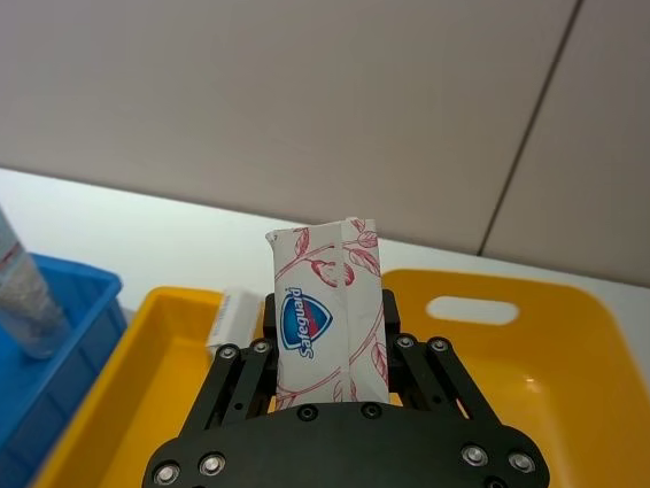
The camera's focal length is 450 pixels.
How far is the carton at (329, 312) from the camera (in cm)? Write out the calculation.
True span ≈ 3.6 cm
Edges: (275, 316), (381, 309)
Span in the image = √((381 − 275)² + (316 − 309)²) = 106 px
Distance from the camera = focal length × true span / span in the image = 450 × 3.6 / 106 = 15.3 cm
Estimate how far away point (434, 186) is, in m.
0.537
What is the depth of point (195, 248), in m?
0.572
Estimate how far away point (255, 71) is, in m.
0.486
